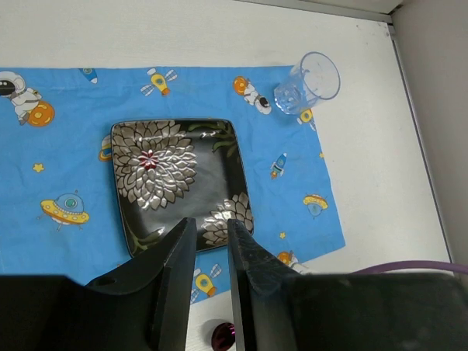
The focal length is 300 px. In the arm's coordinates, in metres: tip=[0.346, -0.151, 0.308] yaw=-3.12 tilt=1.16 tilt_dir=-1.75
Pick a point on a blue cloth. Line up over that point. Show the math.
Blue cloth: pixel (32, 162)
Going straight down, the gripper lands at: (130, 247)
Offset right in the picture ~ -0.127 m
Offset up in the picture ~ 0.102 m
Picture right, in the arm's axes = (cos(yaw), sin(yaw)) = (cos(-3.12), sin(-3.12)) = (-1.000, -0.022)
Picture up, in the arm's axes = (-sin(yaw), cos(yaw)) = (0.022, -1.000)
Move = offset right * picture right + offset up * picture up = -0.127 * (-1.000, -0.022) + 0.102 * (0.022, -1.000) = (0.129, -0.099) m
Goal = tip + move = (0.346, -0.151) + (0.129, -0.099) = (0.475, -0.250) m
Length of the move = sqrt(0.129**2 + (-0.099)**2) = 0.163 m
Lined up to begin with (within 0.02 m)? 0.163 >= 0.02, so no
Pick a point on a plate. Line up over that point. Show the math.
Plate: pixel (178, 170)
Going straight down, the gripper lands at: (130, 247)
Offset right in the picture ~ 0.060 m
Offset up in the picture ~ 0.111 m
Picture right, in the arm's axes = (cos(yaw), sin(yaw)) = (cos(-3.12), sin(-3.12)) = (-1.000, -0.022)
Picture up, in the arm's axes = (-sin(yaw), cos(yaw)) = (0.022, -1.000)
Move = offset right * picture right + offset up * picture up = 0.060 * (-1.000, -0.022) + 0.111 * (0.022, -1.000) = (-0.058, -0.112) m
Goal = tip + move = (0.346, -0.151) + (-0.058, -0.112) = (0.288, -0.263) m
Length of the move = sqrt((-0.058)**2 + (-0.112)**2) = 0.126 m
Lined up to begin with (within 0.02 m)? 0.126 >= 0.02, so no
